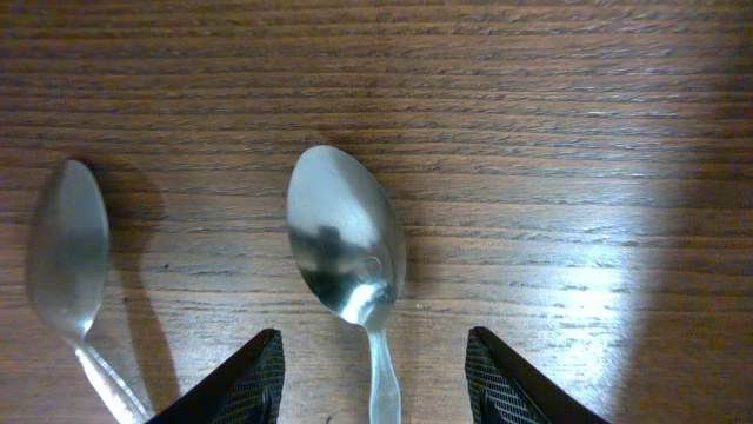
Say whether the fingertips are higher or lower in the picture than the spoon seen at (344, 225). lower
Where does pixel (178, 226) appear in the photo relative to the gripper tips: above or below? above
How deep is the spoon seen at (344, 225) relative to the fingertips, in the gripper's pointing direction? about 0.9 cm
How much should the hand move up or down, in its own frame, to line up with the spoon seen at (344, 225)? up: 3.0 cm
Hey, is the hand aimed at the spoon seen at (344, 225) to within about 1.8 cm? no
